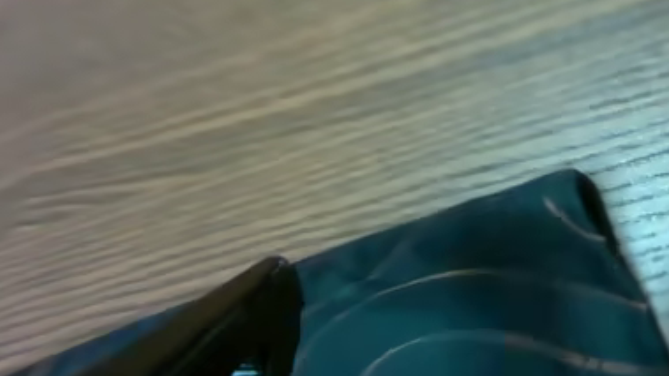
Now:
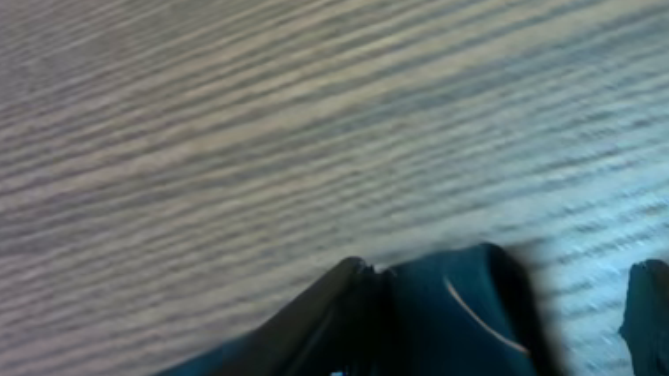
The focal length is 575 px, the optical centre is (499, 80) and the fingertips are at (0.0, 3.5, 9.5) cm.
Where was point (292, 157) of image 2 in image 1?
[403, 100]
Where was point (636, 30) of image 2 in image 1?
[662, 8]
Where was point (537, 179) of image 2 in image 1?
[591, 113]
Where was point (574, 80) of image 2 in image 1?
[619, 42]
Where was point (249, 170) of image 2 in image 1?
[370, 109]
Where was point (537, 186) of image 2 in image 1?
[591, 118]
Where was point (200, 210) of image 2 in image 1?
[332, 139]
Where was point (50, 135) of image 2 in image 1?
[200, 84]
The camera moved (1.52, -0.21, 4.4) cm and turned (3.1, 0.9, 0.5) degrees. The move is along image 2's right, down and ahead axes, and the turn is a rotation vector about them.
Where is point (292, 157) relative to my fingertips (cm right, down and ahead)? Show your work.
Same point in image 1: (403, 100)
Lens distortion: small
Without the rotation = (403, 100) rotated by (-3.1, -0.9, -0.5) degrees = (394, 132)
Shift in x = 394 - 292 = 102 px
Pixels from centre = 394 - 499 = -105 px
Depth = (focal length · move right - pixels from centre · move ahead) / shift = (575 · 1.52 - (-105) · 4.4) / 102 = (874 - (-462)) / 102 = 1336 / 102 = 13.1 cm
Right of the camera = (x - centre x) · depth / focal length = (292 - 499) · 13.1 / 575 = -4.7 cm
Down from the camera = (y - centre y) · depth / focal length = (157 - 80) · 13.1 / 575 = 1.8 cm
From the fingertips = (right, down, depth) - fingertips = (-4.7, 1.8, 13.1) - (0.0, 3.5, 9.5) = (-4.7, -1.7, 3.6) cm
Between the fingers? no
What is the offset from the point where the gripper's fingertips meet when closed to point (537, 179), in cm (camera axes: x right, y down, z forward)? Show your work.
Same point in image 1: (591, 113)
Lens distortion: small
Without the rotation = (591, 113) rotated by (-3.1, -0.9, -0.5) degrees = (583, 143)
Shift in x = 583 - 537 = 46 px
Pixels from centre = 583 - 499 = 84 px
Depth = (focal length · move right - pixels from centre · move ahead) / shift = (575 · 1.52 - 84 · 4.4) / 46 = (874 - 369.6) / 46 = 504.4 / 46 = 11.0 cm
Right of the camera = (x - centre x) · depth / focal length = (537 - 499) · 11.0 / 575 = 0.7 cm
Down from the camera = (y - centre y) · depth / focal length = (179 - 80) · 11.0 / 575 = 1.9 cm
From the fingertips = (right, down, depth) - fingertips = (0.7, 1.9, 11.0) - (0.0, 3.5, 9.5) = (0.7, -1.6, 1.5) cm
Between the fingers? no
